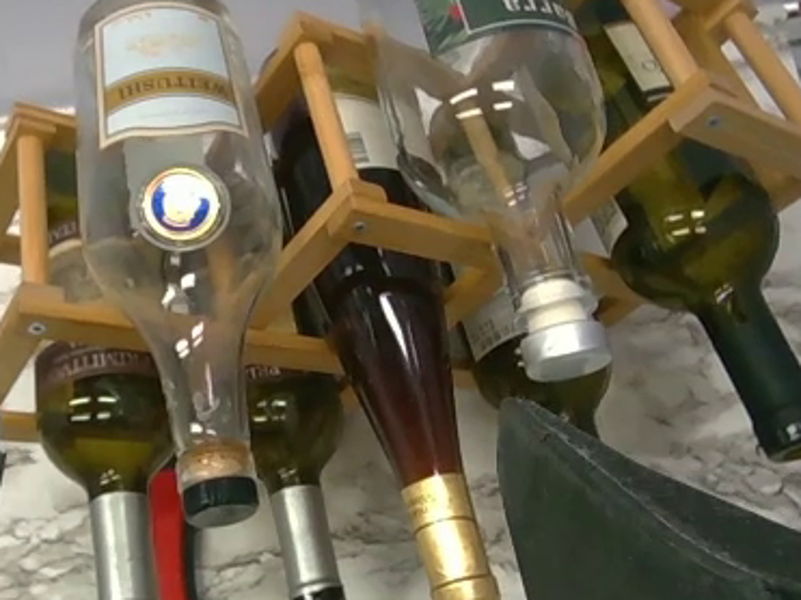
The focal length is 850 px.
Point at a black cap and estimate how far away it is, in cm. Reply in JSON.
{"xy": [221, 499], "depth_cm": 30.6}
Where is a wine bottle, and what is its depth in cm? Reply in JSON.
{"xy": [381, 294], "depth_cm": 41.6}
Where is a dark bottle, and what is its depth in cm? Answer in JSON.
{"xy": [102, 406], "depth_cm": 40.7}
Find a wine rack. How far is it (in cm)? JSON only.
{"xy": [797, 154], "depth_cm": 37.0}
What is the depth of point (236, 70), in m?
0.395
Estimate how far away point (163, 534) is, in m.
0.542
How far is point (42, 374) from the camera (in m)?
0.422
